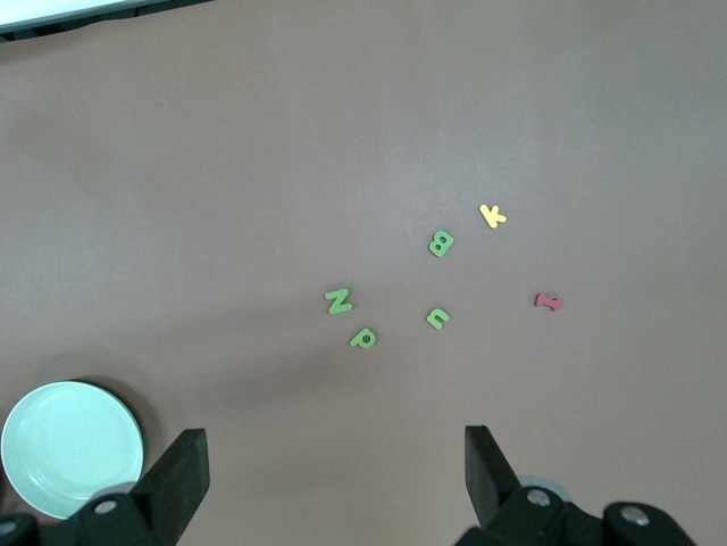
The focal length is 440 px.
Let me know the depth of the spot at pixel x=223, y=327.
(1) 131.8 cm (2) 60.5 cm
(2)
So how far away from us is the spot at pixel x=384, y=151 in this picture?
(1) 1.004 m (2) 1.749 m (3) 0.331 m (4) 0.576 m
(4)
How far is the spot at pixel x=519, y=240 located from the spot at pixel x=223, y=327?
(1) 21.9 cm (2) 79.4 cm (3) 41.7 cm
(3)
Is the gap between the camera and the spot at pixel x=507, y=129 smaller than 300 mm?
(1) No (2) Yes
(1)
